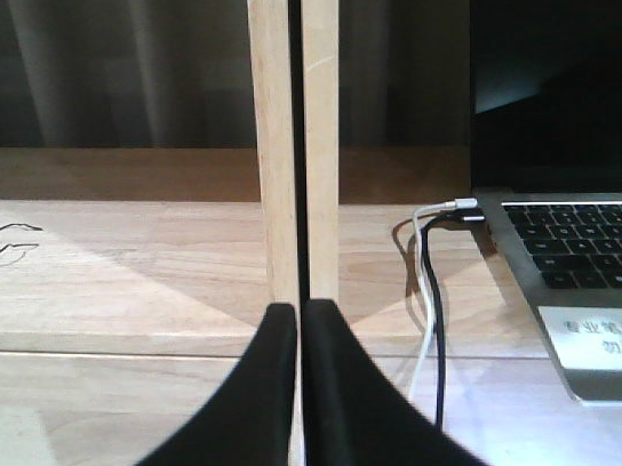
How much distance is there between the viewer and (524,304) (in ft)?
1.227

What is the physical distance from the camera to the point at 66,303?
15.08 inches

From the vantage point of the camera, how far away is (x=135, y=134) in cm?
69.6

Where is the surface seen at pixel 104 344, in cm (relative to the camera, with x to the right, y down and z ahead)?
(-13.0, 7.0, 36.2)

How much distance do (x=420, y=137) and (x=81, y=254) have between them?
0.414 m

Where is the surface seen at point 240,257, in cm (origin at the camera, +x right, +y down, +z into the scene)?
(-5.3, 1.8, 42.5)

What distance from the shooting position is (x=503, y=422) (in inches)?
15.34

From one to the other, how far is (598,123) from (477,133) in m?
0.099

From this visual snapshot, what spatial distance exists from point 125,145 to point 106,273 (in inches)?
13.18

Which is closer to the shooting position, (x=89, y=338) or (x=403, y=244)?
(x=89, y=338)

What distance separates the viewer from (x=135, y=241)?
0.447m

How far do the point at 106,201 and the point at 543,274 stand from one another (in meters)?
0.365

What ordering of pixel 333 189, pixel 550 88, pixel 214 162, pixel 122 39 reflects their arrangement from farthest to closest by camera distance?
pixel 122 39
pixel 214 162
pixel 550 88
pixel 333 189

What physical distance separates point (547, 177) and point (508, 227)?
0.085 metres

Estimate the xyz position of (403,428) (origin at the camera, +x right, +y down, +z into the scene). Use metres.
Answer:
(0.011, 0.024, 0.073)

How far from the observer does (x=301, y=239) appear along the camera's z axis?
1.075 ft

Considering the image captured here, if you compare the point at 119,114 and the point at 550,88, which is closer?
the point at 550,88

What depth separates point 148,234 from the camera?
0.456m

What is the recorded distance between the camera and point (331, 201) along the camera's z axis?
308 millimetres

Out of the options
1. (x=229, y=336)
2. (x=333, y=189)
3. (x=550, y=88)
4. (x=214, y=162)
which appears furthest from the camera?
(x=214, y=162)

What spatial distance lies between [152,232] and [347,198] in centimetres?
17.1

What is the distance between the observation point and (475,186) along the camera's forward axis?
48.4 centimetres

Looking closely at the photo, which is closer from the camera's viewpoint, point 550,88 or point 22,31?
point 550,88
